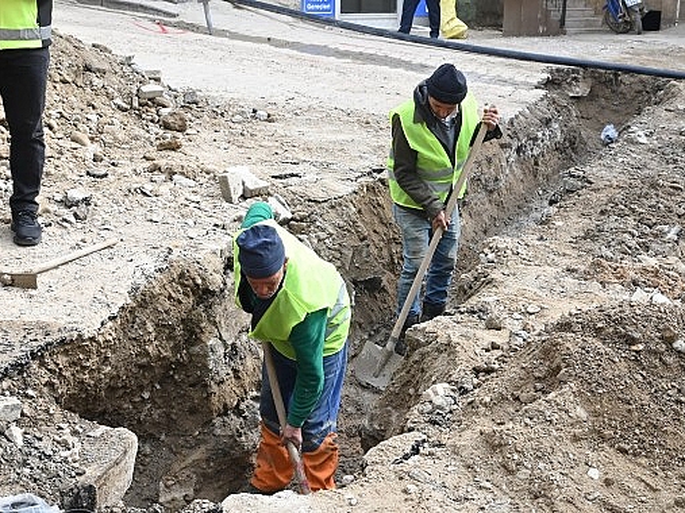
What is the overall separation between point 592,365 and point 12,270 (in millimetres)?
3328

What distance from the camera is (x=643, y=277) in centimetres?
709

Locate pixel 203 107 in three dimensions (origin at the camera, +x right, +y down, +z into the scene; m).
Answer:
(-1.25, -1.34, 9.84)

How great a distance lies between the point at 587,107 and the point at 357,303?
528 centimetres

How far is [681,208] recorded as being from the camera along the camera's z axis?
8.46 meters

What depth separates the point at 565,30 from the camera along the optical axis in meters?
16.1

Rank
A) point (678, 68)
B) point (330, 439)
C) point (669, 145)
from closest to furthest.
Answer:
point (330, 439) < point (669, 145) < point (678, 68)

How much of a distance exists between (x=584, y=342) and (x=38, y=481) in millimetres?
2704

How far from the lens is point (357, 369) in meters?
7.73

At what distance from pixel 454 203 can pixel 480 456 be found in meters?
2.69

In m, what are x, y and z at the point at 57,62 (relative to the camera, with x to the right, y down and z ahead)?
(-2.36, -1.60, 9.08)

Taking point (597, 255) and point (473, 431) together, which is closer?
point (473, 431)

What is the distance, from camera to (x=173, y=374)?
6.75 metres

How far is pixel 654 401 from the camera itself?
5.15 metres

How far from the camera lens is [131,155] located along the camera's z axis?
8.51 metres

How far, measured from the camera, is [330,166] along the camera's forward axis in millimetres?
8738

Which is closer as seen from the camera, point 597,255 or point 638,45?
point 597,255

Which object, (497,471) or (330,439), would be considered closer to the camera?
(497,471)

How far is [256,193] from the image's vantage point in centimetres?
793

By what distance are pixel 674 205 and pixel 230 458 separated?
404 cm

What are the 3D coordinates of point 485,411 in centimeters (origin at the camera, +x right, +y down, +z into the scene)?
(71, 76, 537)

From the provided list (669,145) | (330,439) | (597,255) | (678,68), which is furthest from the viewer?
(678,68)

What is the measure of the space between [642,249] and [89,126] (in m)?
4.39
